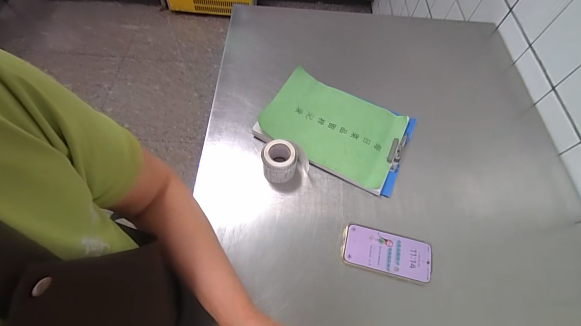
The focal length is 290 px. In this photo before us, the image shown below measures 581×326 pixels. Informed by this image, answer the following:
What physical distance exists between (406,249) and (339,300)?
150 millimetres

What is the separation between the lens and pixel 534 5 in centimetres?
80.8

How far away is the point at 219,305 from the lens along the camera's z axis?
1.085 feet

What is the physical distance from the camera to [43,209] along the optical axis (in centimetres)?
18.9

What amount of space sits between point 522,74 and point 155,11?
7.849ft

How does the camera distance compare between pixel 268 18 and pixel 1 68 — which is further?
pixel 268 18

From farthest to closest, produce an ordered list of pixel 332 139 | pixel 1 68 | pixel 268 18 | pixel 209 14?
1. pixel 209 14
2. pixel 268 18
3. pixel 332 139
4. pixel 1 68

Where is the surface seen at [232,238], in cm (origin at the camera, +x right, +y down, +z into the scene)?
(-10.5, 13.7, 52.4)

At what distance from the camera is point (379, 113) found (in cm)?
66.3

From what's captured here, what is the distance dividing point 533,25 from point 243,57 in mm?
820

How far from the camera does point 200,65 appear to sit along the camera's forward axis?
194.6cm

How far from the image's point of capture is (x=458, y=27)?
87.9 cm

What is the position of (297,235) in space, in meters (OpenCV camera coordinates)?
(0.013, 0.134, 0.536)

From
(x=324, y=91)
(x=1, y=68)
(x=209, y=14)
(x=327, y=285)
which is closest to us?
(x=1, y=68)

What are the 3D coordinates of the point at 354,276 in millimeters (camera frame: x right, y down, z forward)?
(114, 201, 514)

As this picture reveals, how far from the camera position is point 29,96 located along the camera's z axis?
0.185m

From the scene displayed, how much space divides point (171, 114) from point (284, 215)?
136.9 centimetres

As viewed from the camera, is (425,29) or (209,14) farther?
(209,14)

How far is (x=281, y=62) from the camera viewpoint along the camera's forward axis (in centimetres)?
75.3

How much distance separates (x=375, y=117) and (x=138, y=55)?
188.2 cm

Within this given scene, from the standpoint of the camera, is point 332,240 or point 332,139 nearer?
point 332,240

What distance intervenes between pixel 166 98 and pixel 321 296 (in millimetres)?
1610

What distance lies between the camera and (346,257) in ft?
1.681
